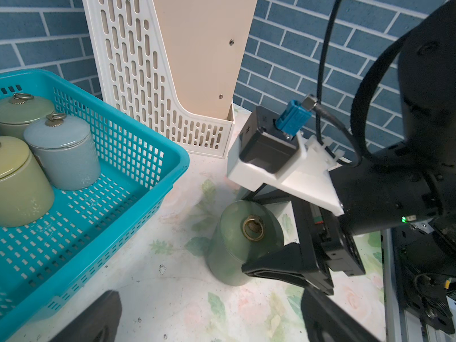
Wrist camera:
fingertip plane to the tea canister at pixel 58,137 = 7.8 inches
the cream-white slotted plastic file holder at pixel 136,80 left-right offset = left by 5.2 inches
the tea canister at pixel 58,137 lateral side = left
the shallow teal-blue perforated plastic basket at pixel 14,272 L-R distance from jaws = left by 9.5 inches
